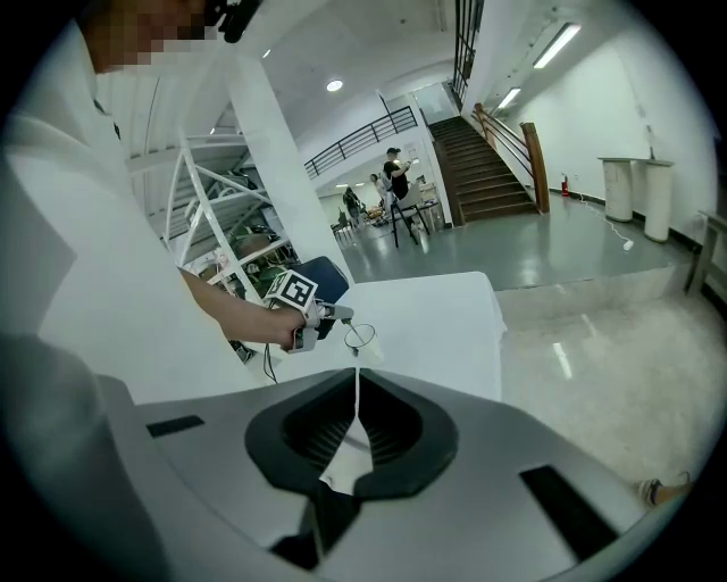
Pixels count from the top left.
How far away does the cup at 360,337 sit from the point where this was shot?
[1] 422 mm [2] 834 mm
Answer: 1
How far do you reckon the bench at 443,319 is from the cup at 360,337?
[1] 113 mm [2] 246 mm
Answer: 2
what is distance of the spot at 272,318 to the camera
[1] 198 mm [2] 319 mm
Answer: 2
